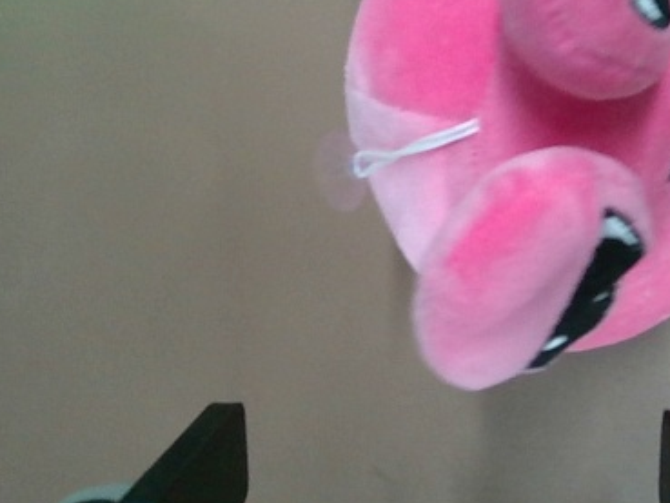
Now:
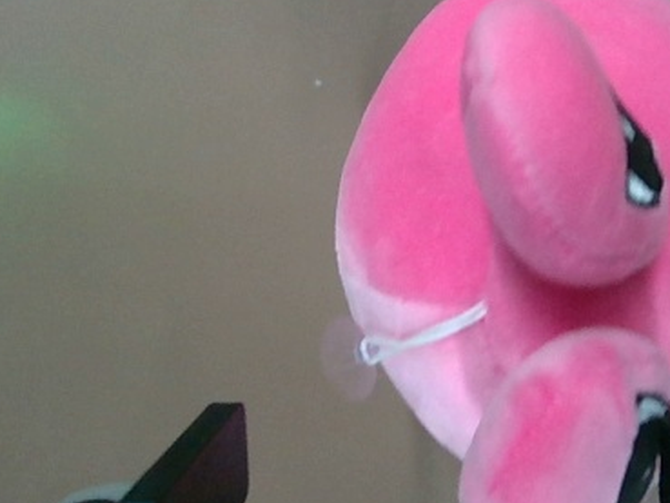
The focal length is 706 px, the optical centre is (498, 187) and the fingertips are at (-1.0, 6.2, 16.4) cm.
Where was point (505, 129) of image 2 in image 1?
out of view
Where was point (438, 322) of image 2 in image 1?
[430, 133]
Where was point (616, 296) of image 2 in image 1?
[606, 133]
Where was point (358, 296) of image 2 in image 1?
[358, 109]
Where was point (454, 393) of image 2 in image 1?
[434, 208]
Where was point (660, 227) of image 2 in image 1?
[659, 52]
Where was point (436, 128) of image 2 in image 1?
out of view
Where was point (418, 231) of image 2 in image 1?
[426, 44]
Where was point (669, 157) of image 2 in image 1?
out of view
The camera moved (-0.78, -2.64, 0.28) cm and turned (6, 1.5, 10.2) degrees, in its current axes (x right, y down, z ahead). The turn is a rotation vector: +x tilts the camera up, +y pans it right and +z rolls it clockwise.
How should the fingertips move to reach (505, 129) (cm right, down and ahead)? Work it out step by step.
In image 1: out of view, so can't triangulate
Depth by eye: about 12.1 cm
Right of the camera = (x - centre x) * depth / focal length = (505 - 498) * 12.1 / 706 = 0.1 cm
Down from the camera = (y - centre y) * depth / focal length = (129 - 187) * 12.1 / 706 = -1.0 cm
From the fingertips = (right, down, depth) - fingertips = (0.1, -1.0, 12.1) - (-1.0, 6.2, 16.4) = (1.1, -7.2, -4.3) cm
Would the fingertips close on that exact spot? no
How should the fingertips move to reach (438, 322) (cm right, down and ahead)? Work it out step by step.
In image 1: (430, 133)
Lens distortion: small
Without the rotation = (430, 133) rotated by (-6, -1.5, -10.2) degrees = (410, 221)
Parallax in y = 221 - 322 = -101 px
Pixels from centre = 221 - 187 = 34 px
Depth = (focal length * move down - pixels from centre * move ahead) / parallax = (706 * (-2.64) - 34 * 0.28) / (-101) = (-1863.84 - 9.52) / (-101) = -1873.36 / (-101) = 18.5 cm
Right of the camera = (x - centre x) * depth / focal length = (438 - 498) * 18.5 / 706 = -1.6 cm
Down from the camera = (y - centre y) * depth / focal length = (322 - 187) * 18.5 / 706 = 3.5 cm
From the fingertips = (right, down, depth) - fingertips = (-1.6, 3.5, 18.5) - (-1.0, 6.2, 16.4) = (-0.6, -2.7, 2.1) cm
Would the fingertips close on that exact spot? no
